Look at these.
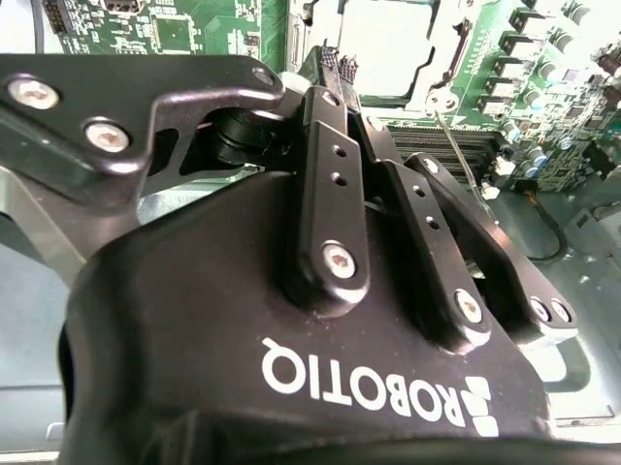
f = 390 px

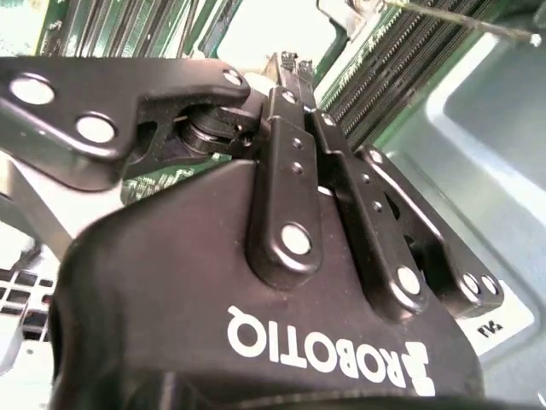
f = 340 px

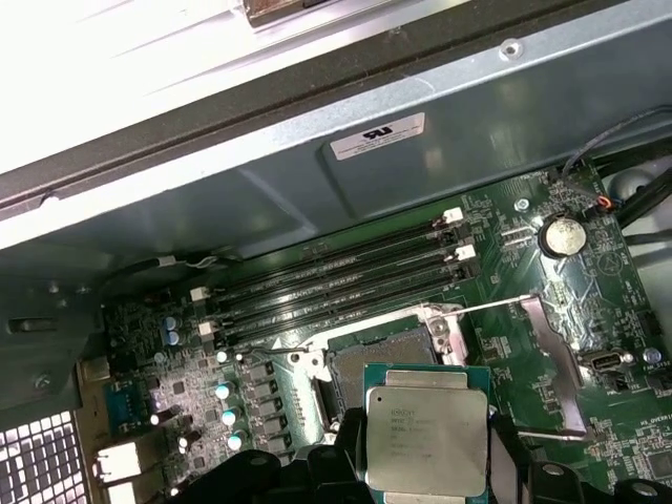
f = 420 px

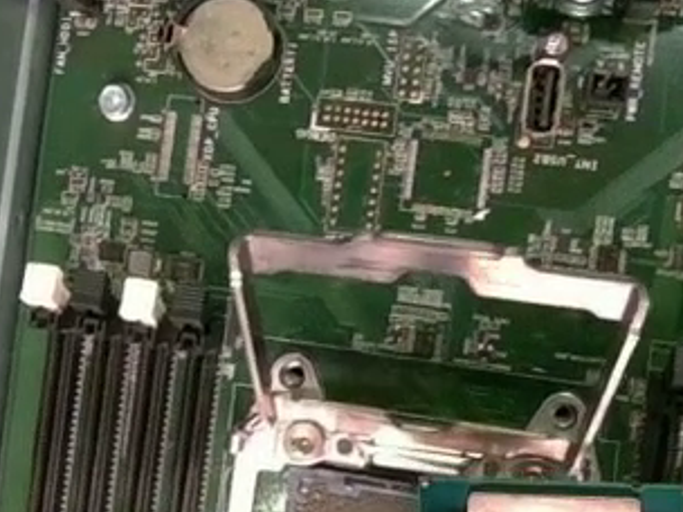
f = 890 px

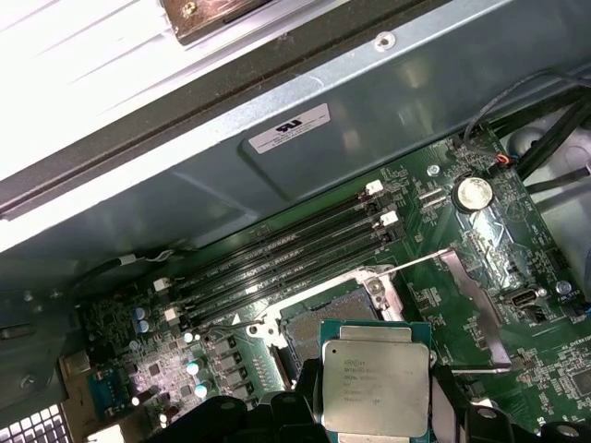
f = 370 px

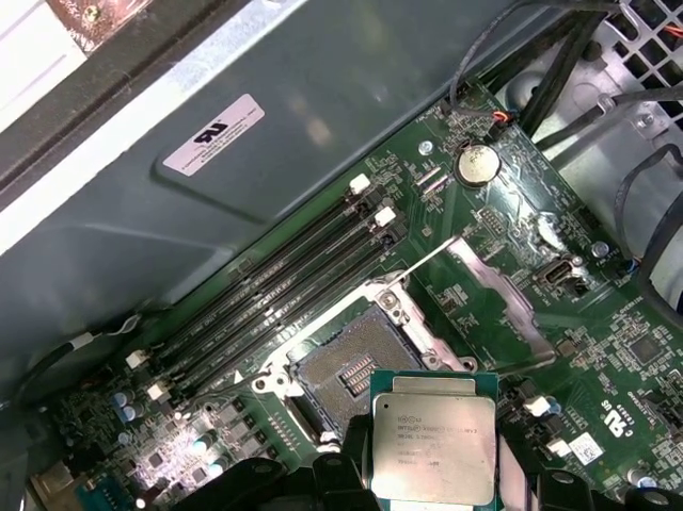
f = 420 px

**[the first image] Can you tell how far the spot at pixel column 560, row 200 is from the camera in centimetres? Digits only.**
26.0

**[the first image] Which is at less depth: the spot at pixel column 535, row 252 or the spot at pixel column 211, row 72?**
spot at pixel column 211, row 72

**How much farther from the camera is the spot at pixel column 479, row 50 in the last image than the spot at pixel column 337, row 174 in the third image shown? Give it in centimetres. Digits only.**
4.6

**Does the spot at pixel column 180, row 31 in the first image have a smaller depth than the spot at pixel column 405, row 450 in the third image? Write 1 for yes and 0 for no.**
0

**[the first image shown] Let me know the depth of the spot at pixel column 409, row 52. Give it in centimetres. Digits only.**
17.8

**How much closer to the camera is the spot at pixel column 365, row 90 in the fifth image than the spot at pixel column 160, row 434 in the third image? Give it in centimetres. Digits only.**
12.4

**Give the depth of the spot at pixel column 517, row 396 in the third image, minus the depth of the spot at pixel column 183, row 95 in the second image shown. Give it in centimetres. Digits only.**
12.0

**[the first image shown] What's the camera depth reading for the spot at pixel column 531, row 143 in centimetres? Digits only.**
23.0

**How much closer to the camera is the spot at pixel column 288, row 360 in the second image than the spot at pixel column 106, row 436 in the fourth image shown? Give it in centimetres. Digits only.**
12.7

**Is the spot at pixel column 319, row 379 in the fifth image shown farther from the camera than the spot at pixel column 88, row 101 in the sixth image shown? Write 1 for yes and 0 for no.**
1

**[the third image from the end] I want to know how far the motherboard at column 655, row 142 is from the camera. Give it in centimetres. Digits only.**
17.8

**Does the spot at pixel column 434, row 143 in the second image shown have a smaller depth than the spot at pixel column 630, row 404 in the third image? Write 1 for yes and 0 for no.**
1

